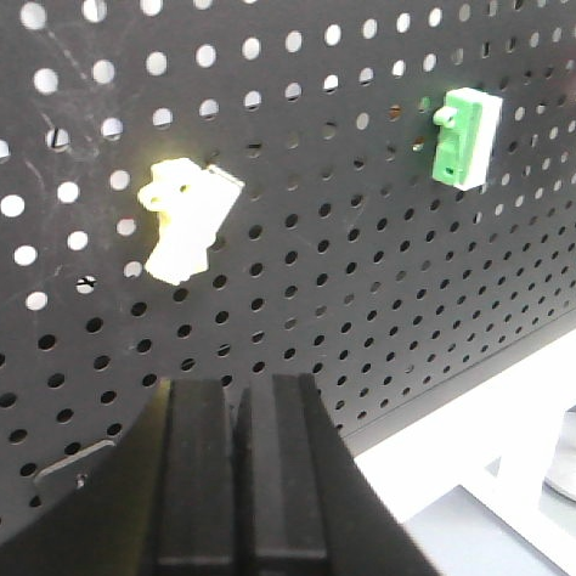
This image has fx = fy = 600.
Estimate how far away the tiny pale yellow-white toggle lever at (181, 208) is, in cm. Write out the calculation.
Actual size: about 3.7 cm
Endpoints: (152, 276), (200, 168)
Apparent size = sqrt((200 - 152)^2 + (276 - 168)^2) = 118 px
Distance = focal length * actual size / apparent size = 600 * 3.7 / 118 = 18.8 cm
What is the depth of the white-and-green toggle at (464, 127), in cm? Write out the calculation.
Actual size: about 3.8 cm
Endpoints: (451, 186), (473, 89)
Apparent size = sqrt((473 - 451)^2 + (186 - 89)^2) = 99 px
Distance = focal length * actual size / apparent size = 600 * 3.8 / 99 = 23.0 cm
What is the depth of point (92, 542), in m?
0.064
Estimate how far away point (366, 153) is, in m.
0.233
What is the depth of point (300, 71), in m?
0.202
